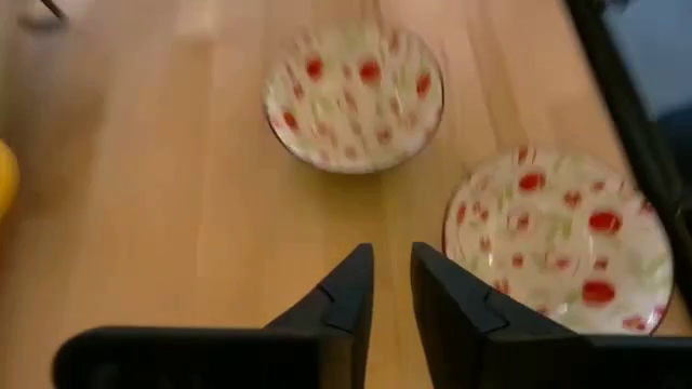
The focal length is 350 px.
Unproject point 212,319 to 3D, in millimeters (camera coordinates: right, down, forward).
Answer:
(-91, 81, 232)

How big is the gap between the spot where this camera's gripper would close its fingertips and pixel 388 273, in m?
0.138

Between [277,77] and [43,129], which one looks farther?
[43,129]

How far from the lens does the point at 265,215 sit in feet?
0.855

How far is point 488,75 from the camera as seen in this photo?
1.007ft

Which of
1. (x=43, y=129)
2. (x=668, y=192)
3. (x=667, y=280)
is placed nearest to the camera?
(x=667, y=280)

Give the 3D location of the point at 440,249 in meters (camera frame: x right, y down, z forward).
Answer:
(0.065, 0.036, 0.248)

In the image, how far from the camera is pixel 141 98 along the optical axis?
1.004 feet

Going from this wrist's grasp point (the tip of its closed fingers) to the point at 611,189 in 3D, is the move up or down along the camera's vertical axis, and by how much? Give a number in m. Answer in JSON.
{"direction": "up", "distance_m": 0.024}

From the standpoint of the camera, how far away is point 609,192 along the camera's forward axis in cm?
21.4

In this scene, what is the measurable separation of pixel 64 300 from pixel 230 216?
0.125 meters

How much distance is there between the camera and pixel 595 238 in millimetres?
224

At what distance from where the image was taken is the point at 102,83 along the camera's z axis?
314mm

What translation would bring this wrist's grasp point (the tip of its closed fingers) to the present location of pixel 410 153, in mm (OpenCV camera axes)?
(28, -47, 111)

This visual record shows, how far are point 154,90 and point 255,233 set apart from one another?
17.0cm

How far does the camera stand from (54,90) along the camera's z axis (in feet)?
1.025

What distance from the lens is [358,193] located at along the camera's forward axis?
0.873 ft

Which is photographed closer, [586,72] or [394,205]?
[394,205]

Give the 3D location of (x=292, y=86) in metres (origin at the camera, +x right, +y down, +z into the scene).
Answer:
(-0.042, -0.083, 0.260)

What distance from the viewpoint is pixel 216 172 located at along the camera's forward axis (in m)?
0.276

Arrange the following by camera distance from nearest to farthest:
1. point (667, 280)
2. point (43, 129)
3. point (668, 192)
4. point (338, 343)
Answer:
point (338, 343), point (667, 280), point (668, 192), point (43, 129)

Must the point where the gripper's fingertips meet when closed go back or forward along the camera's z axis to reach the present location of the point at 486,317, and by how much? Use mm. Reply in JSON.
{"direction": "back", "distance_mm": 48}

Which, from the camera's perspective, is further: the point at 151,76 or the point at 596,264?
the point at 151,76

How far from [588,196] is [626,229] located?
3.1 centimetres

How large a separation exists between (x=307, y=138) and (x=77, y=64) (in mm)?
251

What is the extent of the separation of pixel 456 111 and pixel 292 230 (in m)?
0.167

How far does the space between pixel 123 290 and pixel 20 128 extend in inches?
7.33
